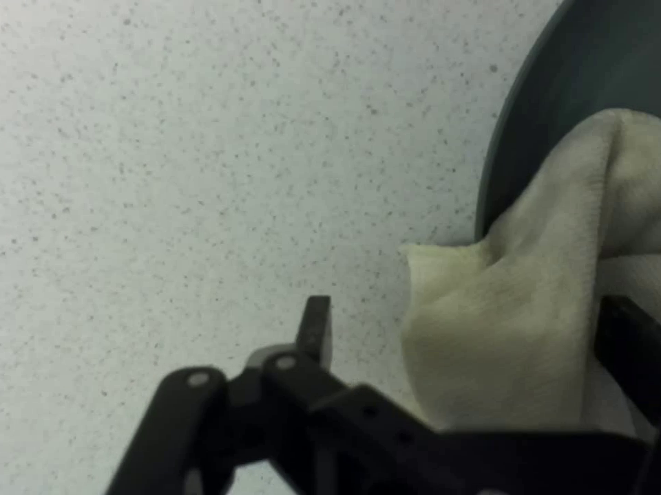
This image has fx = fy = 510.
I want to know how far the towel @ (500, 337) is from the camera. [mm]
From the lens, the towel @ (500, 337) is about 149 millimetres away.
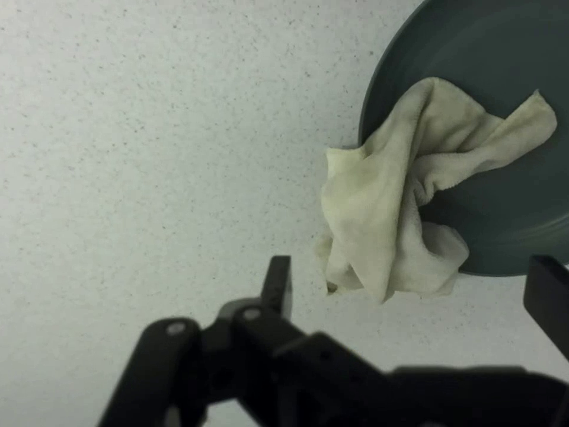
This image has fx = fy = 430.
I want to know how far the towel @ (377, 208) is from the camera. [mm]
From the lens, the towel @ (377, 208) is about 285 millimetres away.
